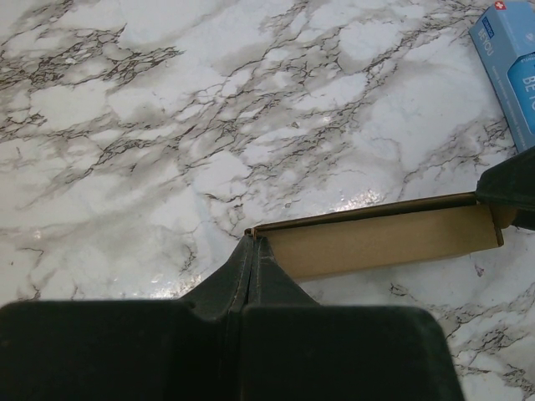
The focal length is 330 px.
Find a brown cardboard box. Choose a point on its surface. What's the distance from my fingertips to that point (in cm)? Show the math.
Where the fingertips would meet: at (255, 245), depth ≈ 14.9 cm
Brown cardboard box: at (439, 227), depth ≈ 15.8 cm
Ahead = object depth − fingertip depth = 15.8 − 14.9 = 0.9 cm
Right of the fingertips ≈ 8.9 cm
Down from the fingertips ≈ -0.8 cm
Distance = √(ahead² + right² + down²) = √(0.9² + 8.9² + (-0.8)²) = 9.0 cm
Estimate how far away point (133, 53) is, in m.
0.278
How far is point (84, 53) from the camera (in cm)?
27.3
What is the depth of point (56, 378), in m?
0.029
